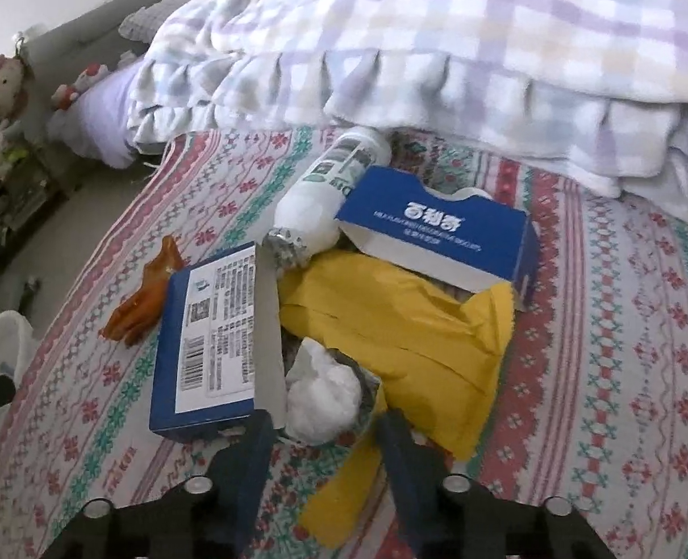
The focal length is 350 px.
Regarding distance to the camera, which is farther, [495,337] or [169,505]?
[495,337]

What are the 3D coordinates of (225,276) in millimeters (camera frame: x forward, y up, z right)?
(159, 2, -56)

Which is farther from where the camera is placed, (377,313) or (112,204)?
(112,204)

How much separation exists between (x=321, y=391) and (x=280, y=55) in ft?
0.811

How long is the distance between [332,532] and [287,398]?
0.179ft

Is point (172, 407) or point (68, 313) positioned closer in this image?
point (172, 407)

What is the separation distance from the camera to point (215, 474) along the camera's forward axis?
7.4 centimetres

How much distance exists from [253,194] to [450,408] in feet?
0.657

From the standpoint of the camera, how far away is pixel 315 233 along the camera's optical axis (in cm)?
16.8

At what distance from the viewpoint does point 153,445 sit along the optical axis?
139 mm

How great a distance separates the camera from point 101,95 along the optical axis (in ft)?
2.250

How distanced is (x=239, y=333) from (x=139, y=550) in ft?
0.307

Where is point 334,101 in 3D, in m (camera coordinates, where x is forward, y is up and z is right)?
(0.205, 0.115, -0.005)

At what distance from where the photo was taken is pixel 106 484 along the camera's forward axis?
12.7cm

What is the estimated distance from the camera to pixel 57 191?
3.897 feet

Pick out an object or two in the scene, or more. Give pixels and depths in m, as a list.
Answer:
- barcode box (212, 340): 0.139 m
- white plastic bottle (320, 204): 0.174 m
- yellow paper bag (411, 340): 0.137 m
- crumpled white tissue ball (323, 397): 0.118 m
- orange wrapper (144, 300): 0.183 m

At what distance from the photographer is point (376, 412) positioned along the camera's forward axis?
116 millimetres

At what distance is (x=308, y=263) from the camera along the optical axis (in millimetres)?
170
